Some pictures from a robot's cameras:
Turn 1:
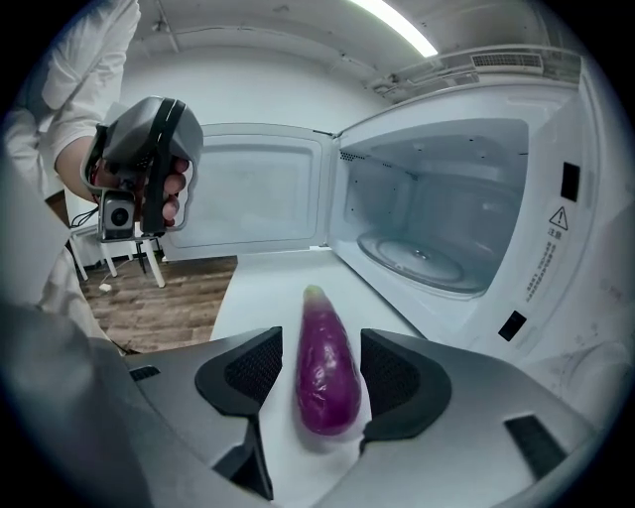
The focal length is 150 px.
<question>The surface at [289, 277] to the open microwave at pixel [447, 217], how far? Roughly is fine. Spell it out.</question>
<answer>four hundred six millimetres</answer>
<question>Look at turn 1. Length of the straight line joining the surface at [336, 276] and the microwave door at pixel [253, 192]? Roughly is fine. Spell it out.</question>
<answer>two hundred eighteen millimetres</answer>
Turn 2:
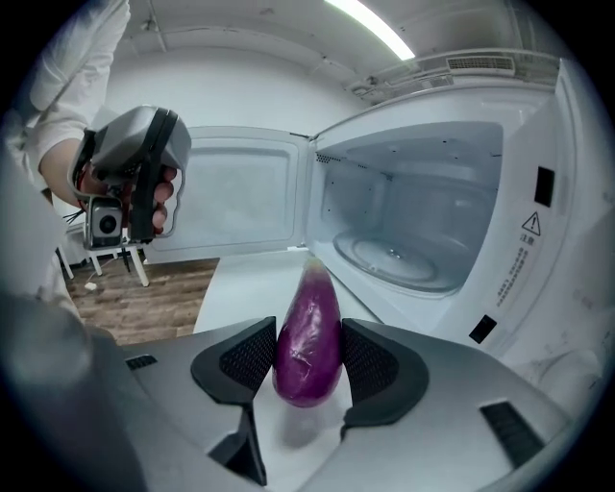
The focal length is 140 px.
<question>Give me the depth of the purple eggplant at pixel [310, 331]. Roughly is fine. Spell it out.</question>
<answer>eighty-three millimetres</answer>
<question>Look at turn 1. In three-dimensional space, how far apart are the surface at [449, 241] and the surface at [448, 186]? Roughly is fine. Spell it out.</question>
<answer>one hundred thirty-nine millimetres</answer>
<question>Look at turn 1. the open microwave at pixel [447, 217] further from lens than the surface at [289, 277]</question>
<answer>yes</answer>
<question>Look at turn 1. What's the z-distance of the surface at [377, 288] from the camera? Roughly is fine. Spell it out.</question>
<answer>two hundred eight millimetres</answer>
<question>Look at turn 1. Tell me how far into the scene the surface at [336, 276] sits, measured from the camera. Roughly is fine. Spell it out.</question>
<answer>two hundred sixty-seven millimetres</answer>
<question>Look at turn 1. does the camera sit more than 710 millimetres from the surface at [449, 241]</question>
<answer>no</answer>
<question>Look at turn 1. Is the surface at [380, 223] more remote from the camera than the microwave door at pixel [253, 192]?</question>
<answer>yes</answer>
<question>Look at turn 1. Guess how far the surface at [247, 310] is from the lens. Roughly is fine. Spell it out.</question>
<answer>one hundred seventy-seven millimetres</answer>
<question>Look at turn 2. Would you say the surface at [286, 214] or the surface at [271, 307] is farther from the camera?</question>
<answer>the surface at [286, 214]</answer>
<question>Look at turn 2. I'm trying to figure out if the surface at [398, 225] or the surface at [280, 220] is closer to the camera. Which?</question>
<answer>the surface at [280, 220]</answer>
